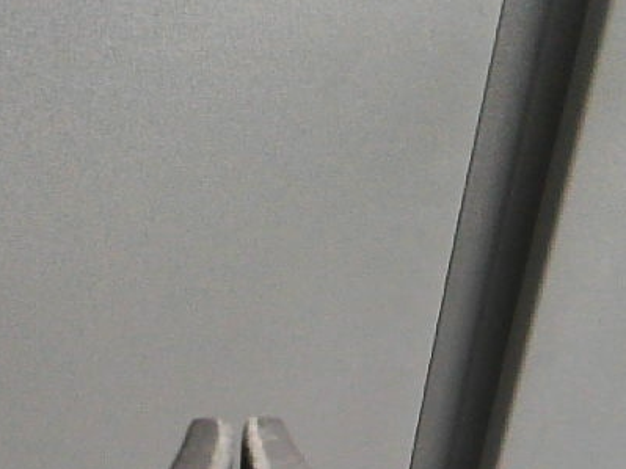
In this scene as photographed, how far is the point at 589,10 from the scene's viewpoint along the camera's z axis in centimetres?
28.1

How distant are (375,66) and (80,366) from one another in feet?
0.408

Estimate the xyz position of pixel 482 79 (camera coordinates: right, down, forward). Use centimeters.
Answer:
(5.6, -5.2, 26.8)

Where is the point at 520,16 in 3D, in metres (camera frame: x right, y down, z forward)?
(0.069, -0.074, 0.275)

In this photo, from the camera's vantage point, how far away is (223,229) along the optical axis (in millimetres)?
222

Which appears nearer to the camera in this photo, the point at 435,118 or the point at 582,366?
the point at 435,118

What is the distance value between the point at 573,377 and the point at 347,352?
11.0cm

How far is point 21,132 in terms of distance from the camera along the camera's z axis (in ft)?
0.596

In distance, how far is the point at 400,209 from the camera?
0.854 ft

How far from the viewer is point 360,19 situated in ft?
0.760

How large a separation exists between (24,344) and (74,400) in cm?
2.4

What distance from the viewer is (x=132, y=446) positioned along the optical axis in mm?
224

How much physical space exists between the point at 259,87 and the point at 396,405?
0.439 ft

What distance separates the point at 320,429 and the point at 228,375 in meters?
0.047

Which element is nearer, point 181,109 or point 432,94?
point 181,109

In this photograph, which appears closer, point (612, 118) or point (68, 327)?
point (68, 327)

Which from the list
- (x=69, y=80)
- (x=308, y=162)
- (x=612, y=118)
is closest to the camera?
(x=69, y=80)

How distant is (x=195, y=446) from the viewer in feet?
0.326

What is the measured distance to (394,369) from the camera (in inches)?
11.04

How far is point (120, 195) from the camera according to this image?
0.201 metres

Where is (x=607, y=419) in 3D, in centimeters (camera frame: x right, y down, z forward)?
(12.2, 7.8, 33.7)

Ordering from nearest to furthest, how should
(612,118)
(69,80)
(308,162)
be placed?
(69,80), (308,162), (612,118)
